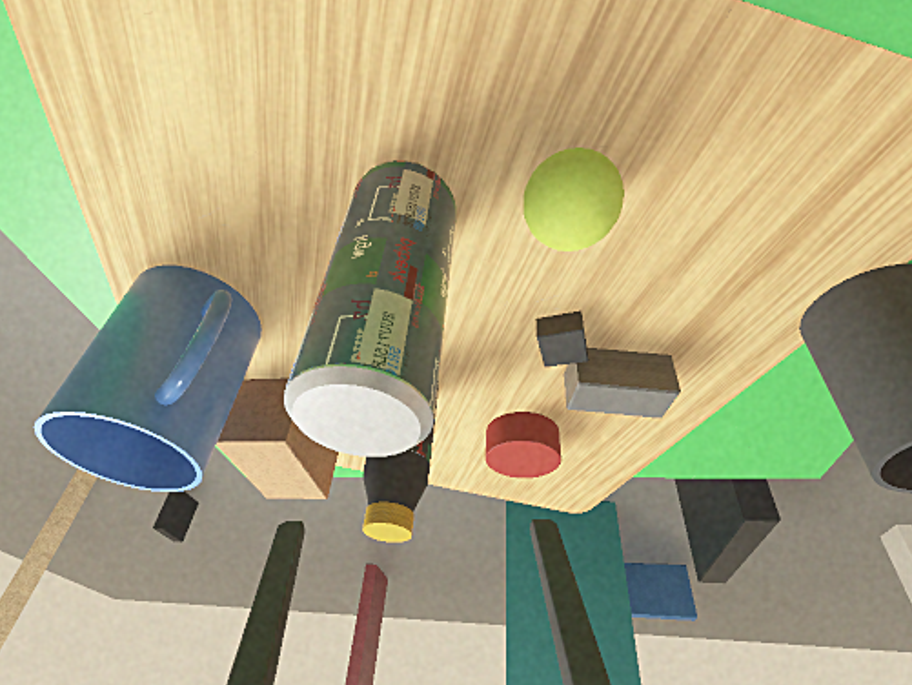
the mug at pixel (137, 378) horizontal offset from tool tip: Left 0.143 metres
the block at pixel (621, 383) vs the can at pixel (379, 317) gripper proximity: The can
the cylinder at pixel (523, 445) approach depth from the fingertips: 0.182 metres
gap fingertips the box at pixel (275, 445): 0.233 metres
